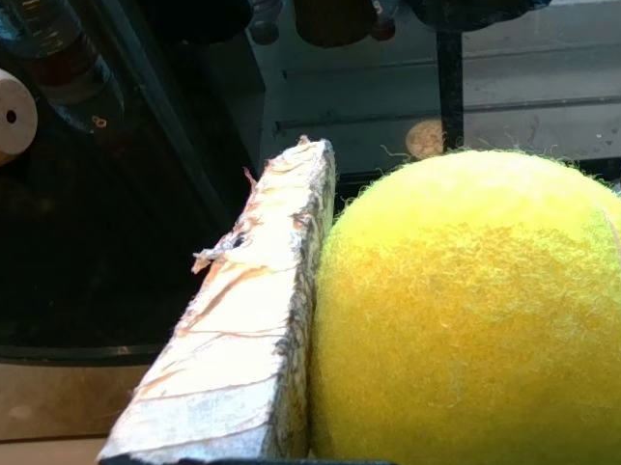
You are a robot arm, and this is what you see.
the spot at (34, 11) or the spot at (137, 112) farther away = the spot at (34, 11)
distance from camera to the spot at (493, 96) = 39.8 cm
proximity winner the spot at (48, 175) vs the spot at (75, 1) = the spot at (48, 175)
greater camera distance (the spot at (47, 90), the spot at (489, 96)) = the spot at (47, 90)
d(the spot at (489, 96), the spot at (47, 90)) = 31.3 cm
